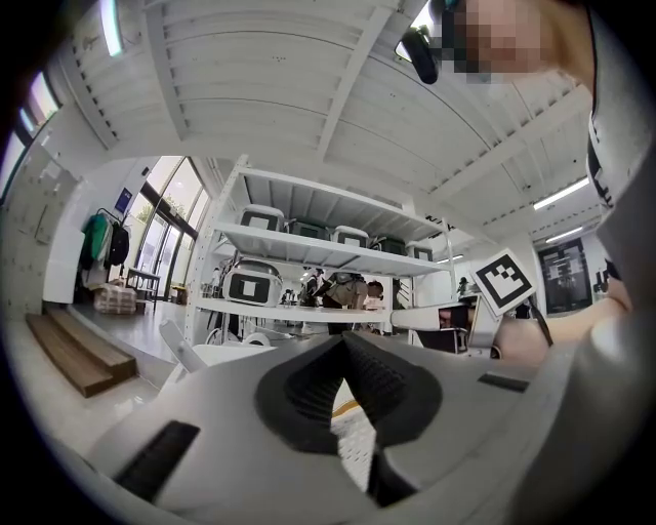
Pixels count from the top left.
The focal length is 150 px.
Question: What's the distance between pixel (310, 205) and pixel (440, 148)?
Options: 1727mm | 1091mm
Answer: 1727mm

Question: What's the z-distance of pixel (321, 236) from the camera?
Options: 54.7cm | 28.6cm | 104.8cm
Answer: 104.8cm

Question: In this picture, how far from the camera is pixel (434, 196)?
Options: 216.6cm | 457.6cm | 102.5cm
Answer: 216.6cm

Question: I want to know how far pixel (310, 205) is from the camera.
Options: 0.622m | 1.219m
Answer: 1.219m

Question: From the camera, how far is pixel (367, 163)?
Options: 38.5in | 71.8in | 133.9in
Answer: 71.8in

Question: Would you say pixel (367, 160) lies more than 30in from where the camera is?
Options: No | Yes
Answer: Yes

